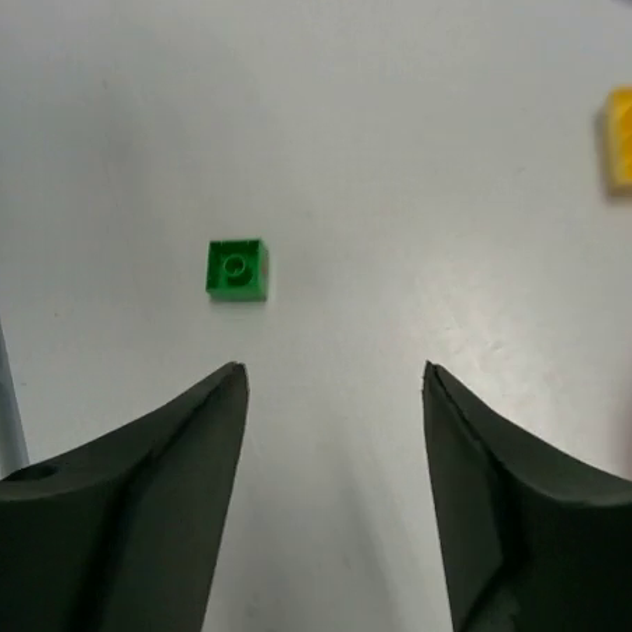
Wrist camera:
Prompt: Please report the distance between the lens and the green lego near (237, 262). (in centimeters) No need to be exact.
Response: Close to 33cm.

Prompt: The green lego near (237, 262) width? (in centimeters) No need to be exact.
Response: About 4cm, judging by the image.

